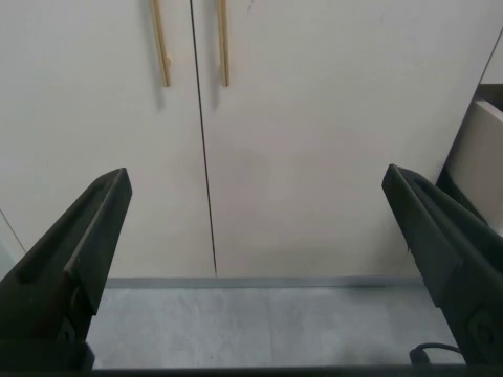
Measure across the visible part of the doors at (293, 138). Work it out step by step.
Real size ~ 40.0 cm
Edge pixels: (205, 138), (453, 138)
Size in pixels = 453 - 205 = 248 px
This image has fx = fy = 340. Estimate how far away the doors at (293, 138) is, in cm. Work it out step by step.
Distance from the camera = focal length * real size / size in pixels = 340 * 40.0 / 248 = 54.8 cm
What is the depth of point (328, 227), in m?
0.673
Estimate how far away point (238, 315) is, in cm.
79.2
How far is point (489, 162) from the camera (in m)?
0.505
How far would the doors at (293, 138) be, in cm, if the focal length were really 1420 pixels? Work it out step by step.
Distance from the camera = focal length * real size / size in pixels = 1420 * 40.0 / 248 = 229.0 cm
